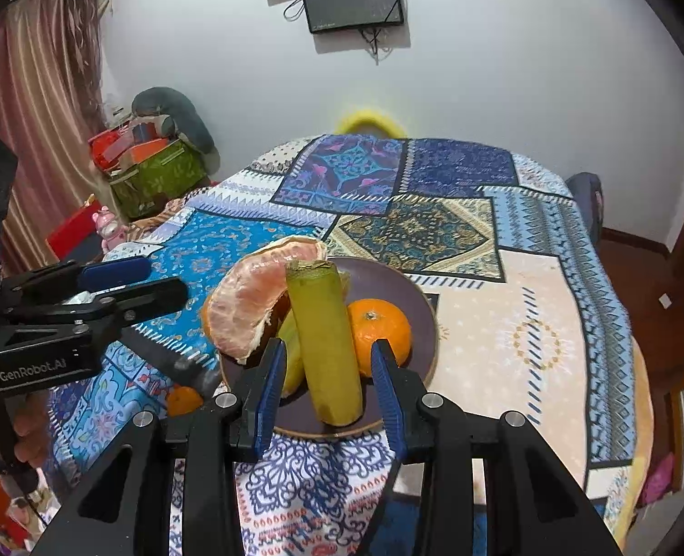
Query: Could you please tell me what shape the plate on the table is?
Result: Round
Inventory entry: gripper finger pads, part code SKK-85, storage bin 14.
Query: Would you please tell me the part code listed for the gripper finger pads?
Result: SKK-85
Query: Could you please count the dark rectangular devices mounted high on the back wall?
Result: One
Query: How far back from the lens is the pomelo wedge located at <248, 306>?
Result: 7.4 in
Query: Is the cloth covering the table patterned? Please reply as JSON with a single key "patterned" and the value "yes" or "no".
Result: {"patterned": "yes"}
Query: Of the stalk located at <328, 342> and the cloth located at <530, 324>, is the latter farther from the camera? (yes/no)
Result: yes
